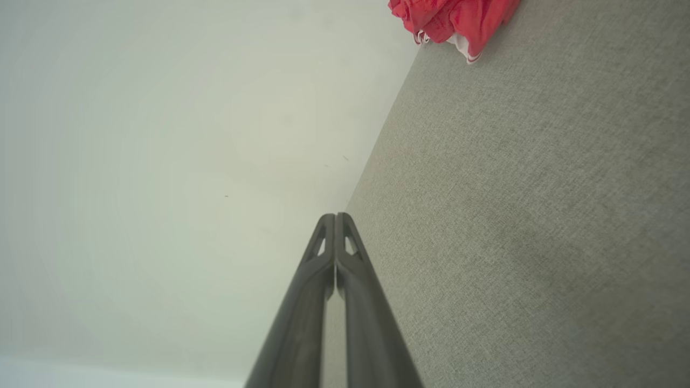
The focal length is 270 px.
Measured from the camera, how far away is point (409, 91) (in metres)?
0.38

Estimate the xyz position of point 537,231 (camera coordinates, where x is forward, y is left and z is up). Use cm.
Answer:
(15.3, -11.4, -1.0)

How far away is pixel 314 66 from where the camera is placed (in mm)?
515

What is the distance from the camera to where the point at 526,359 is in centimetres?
14.3

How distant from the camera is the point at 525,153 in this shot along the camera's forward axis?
172 mm

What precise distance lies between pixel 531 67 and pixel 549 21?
0.03 metres

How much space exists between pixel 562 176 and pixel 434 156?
13.8cm

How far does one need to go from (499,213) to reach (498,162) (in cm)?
3.9

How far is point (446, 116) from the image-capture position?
27.2 centimetres

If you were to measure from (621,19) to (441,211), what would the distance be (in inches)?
6.37

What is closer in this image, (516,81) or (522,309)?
(522,309)

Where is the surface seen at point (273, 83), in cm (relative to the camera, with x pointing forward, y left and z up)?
(50.3, 13.6, 25.0)

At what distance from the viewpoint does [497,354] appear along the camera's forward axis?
15.8 centimetres

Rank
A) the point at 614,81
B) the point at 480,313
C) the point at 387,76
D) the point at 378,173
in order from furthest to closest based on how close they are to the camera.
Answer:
the point at 387,76 → the point at 378,173 → the point at 480,313 → the point at 614,81

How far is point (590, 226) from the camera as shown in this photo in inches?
5.07

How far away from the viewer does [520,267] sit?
158mm

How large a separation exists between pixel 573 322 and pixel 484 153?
12.8cm

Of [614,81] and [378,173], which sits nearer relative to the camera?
[614,81]

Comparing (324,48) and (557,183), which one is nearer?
(557,183)

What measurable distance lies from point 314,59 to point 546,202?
49.7cm

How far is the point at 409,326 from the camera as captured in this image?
0.778 ft

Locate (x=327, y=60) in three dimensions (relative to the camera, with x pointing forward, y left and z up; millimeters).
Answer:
(514, 34, 300)

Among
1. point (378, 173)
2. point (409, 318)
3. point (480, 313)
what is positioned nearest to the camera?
point (480, 313)
